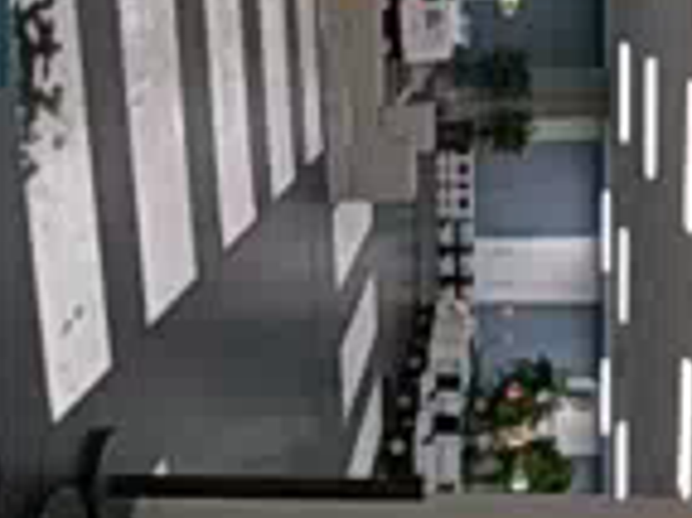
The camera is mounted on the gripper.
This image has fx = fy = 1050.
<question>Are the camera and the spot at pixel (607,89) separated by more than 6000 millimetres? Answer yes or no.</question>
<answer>yes</answer>
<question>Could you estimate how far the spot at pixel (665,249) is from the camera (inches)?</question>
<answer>approximately 375.1 inches</answer>
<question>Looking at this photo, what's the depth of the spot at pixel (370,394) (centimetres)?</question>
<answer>approximately 830.4 centimetres</answer>
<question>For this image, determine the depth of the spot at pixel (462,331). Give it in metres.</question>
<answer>approximately 11.949 metres</answer>
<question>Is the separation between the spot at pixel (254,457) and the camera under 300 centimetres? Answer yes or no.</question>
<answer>no</answer>
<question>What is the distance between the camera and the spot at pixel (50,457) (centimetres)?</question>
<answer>approximately 256.9 centimetres</answer>
